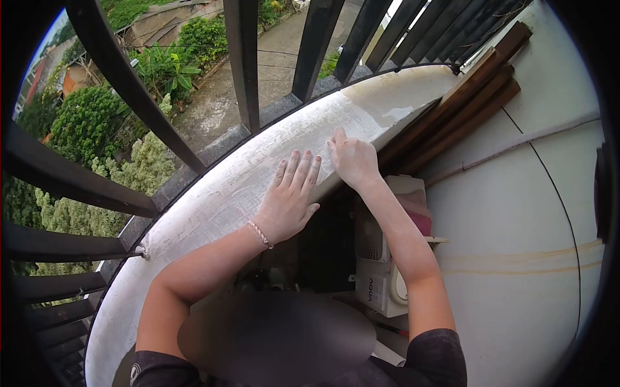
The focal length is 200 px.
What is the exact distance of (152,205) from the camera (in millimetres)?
256

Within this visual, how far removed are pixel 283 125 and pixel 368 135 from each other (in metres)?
0.197

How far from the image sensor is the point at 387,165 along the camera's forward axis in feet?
3.237

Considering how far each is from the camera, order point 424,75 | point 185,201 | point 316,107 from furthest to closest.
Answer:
point 424,75
point 316,107
point 185,201

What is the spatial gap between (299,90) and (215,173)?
0.230m

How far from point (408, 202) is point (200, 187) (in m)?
0.847

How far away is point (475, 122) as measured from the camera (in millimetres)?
648

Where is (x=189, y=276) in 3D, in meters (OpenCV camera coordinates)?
(-0.187, 0.133, 0.254)

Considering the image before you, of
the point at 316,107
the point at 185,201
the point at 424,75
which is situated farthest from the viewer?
the point at 424,75

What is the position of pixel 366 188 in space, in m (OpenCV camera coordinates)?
(0.104, -0.009, 0.341)

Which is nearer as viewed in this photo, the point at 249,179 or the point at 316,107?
the point at 249,179

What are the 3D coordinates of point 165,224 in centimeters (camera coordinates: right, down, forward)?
(-28.8, 6.3, 32.7)

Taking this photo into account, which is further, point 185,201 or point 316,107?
point 316,107

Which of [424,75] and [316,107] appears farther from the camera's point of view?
[424,75]

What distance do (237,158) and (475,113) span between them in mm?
1000

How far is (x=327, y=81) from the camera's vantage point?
371 mm

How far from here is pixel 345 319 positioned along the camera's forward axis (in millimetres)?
1347

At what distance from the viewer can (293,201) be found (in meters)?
0.344

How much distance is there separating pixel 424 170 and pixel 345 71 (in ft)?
2.735

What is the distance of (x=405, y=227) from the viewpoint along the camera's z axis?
1.032ft

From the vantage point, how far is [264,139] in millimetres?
401

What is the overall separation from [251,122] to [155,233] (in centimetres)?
30.3

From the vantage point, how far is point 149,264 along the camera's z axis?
0.976ft
